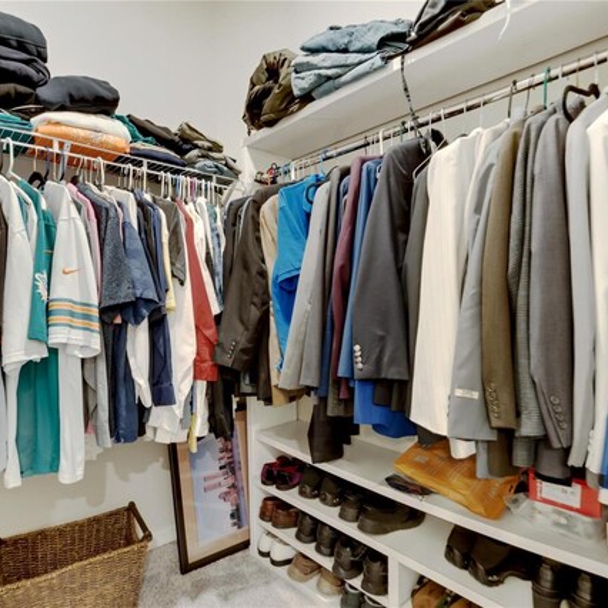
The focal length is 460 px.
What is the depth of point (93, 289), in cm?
138.8
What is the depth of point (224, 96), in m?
2.513
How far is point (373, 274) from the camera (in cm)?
119.6
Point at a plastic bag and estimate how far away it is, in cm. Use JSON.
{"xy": [456, 478], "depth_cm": 143.5}
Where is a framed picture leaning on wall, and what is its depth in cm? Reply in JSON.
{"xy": [210, 497], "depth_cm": 212.0}
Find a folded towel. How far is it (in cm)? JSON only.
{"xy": [84, 123], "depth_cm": 156.7}
